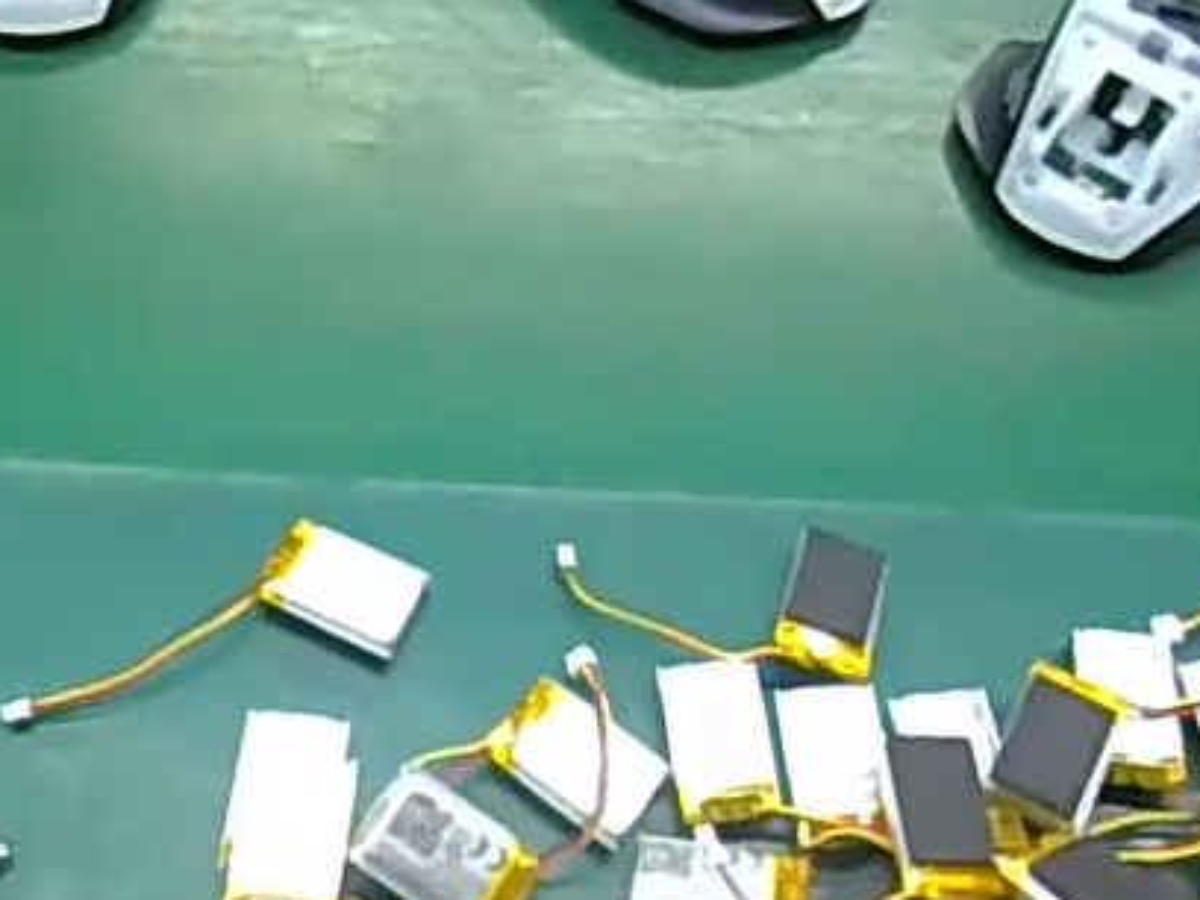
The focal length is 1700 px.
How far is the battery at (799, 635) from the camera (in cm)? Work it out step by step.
Endpoints: (553, 558), (881, 613)
Physical size ≈ 7.0 cm
Size in the image = √((881 - 553)² + (613 - 558)²) = 333 px
Distance = focal length × physical size / size in the image = 1700 × 7.0 / 333 = 35.7 cm
